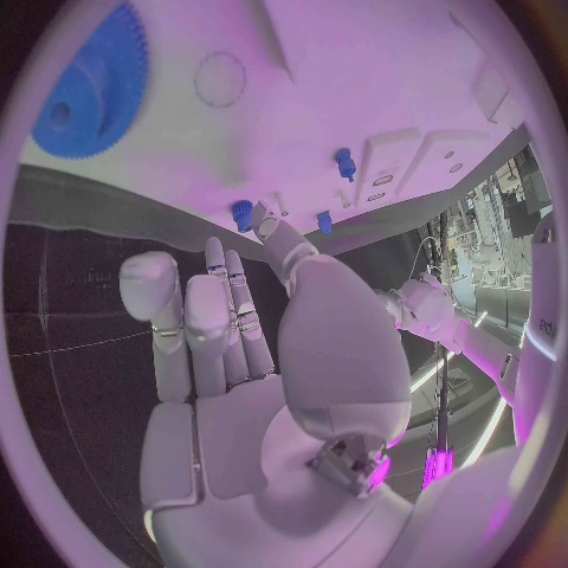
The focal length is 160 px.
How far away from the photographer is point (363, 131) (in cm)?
8.9

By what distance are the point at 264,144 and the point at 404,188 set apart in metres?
0.192

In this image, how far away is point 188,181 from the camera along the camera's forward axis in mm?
99

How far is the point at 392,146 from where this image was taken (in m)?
0.094

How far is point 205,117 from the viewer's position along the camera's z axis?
0.201 ft

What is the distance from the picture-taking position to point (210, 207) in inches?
5.47

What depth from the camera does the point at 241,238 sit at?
23.7 cm

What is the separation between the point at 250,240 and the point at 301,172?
14.7 cm

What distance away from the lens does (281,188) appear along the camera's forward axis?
14.5cm

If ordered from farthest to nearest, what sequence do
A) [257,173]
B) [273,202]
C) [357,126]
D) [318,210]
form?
[318,210]
[273,202]
[257,173]
[357,126]

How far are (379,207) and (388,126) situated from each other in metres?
0.180

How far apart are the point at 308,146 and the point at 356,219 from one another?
0.218 meters

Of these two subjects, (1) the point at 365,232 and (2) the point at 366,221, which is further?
(1) the point at 365,232

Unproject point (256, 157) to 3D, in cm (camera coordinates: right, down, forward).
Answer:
(-1.6, -7.2, 10.1)

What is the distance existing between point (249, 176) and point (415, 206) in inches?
13.89

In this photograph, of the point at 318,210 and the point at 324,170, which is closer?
the point at 324,170

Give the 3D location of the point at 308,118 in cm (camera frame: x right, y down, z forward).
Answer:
(1.8, -8.1, 7.8)

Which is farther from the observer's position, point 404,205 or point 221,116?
point 404,205

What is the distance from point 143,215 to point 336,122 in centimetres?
16.9

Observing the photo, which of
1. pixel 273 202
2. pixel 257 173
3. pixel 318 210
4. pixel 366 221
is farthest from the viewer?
pixel 366 221

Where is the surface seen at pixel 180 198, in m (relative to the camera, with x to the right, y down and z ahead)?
(-0.082, -0.057, 0.111)

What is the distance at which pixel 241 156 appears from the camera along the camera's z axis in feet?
0.315

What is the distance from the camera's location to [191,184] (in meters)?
0.102
